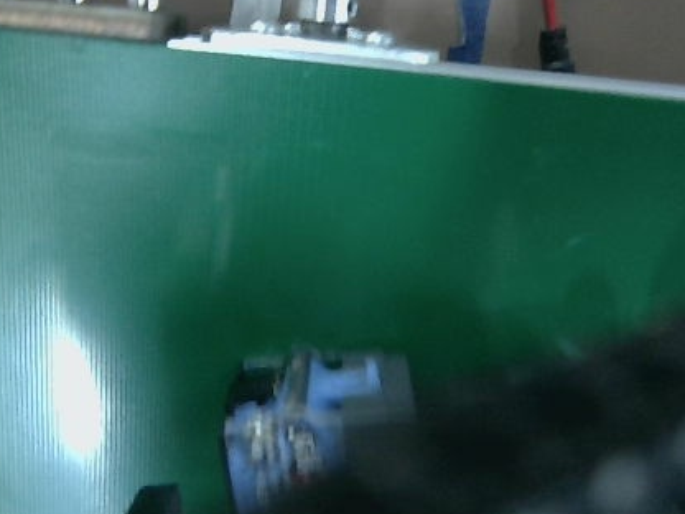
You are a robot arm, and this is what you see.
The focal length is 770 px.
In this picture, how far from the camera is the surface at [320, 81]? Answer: ~15.9 centimetres
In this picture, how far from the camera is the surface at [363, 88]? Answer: ~16.0 centimetres
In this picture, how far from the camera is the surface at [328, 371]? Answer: ~17.2 centimetres
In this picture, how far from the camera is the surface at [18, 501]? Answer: ~19.3 centimetres
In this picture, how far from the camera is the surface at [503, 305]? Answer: ~17.8 centimetres
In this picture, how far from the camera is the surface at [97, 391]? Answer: ~18.3 centimetres
